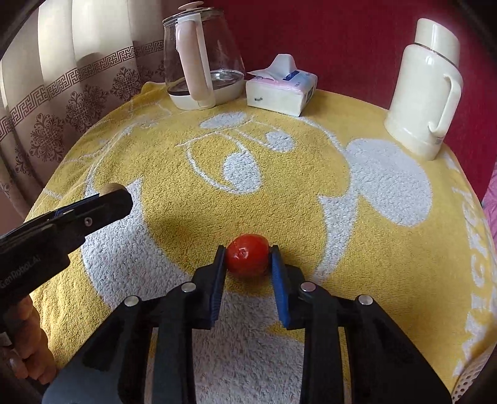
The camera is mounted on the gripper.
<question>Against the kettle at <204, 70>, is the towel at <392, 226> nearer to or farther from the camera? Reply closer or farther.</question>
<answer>closer</answer>
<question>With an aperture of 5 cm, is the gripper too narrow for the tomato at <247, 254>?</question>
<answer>no</answer>
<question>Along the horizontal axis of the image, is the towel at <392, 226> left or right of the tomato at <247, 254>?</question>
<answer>right</answer>
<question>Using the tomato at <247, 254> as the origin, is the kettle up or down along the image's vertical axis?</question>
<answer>up</answer>
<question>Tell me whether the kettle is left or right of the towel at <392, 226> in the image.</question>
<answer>left</answer>
